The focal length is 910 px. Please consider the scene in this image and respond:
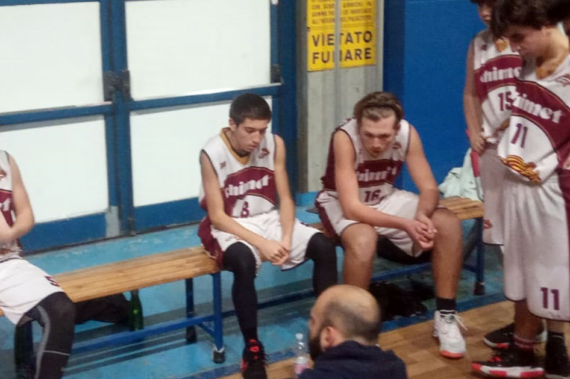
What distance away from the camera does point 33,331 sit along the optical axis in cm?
439

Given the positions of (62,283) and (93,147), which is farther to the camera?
(93,147)

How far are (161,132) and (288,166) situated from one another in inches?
37.7

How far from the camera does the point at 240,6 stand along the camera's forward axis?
6022mm

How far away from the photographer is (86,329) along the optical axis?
13.9 ft

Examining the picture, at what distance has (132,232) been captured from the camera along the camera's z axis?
19.3 ft

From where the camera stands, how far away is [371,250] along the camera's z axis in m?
4.08

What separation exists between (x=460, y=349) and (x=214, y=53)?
2.84 meters

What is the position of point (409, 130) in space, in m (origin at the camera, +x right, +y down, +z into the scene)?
(0.58, -0.27, 4.29)

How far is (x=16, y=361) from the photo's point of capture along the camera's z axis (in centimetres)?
384

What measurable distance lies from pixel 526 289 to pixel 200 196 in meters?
1.45

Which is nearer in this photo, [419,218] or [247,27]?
[419,218]

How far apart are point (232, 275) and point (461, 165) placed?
8.28 ft

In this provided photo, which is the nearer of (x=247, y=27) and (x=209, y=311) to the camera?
(x=209, y=311)

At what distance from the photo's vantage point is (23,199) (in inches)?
143

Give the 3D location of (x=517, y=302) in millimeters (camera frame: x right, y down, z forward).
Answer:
(957, 466, 3788)

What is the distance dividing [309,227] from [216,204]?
52 centimetres

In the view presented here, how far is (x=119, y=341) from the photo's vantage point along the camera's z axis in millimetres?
3796

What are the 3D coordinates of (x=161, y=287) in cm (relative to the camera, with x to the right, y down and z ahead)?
(-67, 54, 491)

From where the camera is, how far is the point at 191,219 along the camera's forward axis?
6131 millimetres

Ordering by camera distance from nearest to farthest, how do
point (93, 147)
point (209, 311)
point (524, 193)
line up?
point (524, 193), point (209, 311), point (93, 147)

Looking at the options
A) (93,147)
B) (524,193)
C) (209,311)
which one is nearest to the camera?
(524,193)

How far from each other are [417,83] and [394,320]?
250 centimetres
